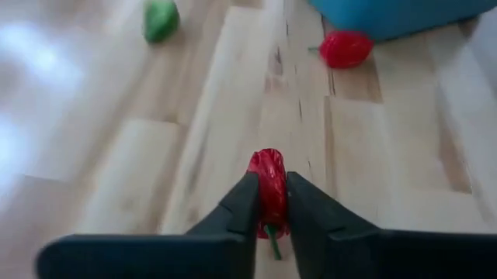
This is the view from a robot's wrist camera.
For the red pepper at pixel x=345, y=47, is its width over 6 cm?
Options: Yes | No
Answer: No
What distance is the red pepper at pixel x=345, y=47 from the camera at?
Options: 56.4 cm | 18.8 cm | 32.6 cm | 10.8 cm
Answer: 18.8 cm
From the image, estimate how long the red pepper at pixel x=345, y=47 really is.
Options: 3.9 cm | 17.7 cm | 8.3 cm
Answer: 3.9 cm
